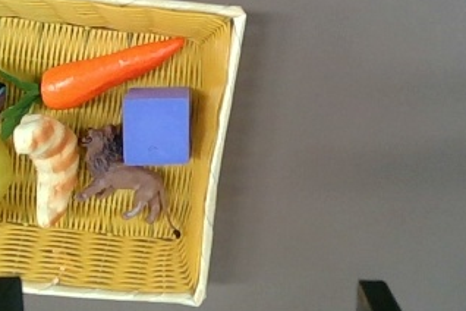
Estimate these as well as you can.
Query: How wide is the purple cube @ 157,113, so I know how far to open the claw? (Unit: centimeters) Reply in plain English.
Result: In reality, the purple cube @ 157,113 is 6.0 centimeters wide.
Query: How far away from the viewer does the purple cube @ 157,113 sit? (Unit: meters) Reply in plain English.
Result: Seen from the camera, the purple cube @ 157,113 lies at a depth of 0.514 meters.
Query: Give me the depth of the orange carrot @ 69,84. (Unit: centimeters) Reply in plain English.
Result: The orange carrot @ 69,84 appears at a camera distance of 53.2 centimeters.
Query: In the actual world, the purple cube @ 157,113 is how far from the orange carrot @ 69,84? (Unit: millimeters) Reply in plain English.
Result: Straight-line distance, the purple cube @ 157,113 to the orange carrot @ 69,84: 91 millimeters.
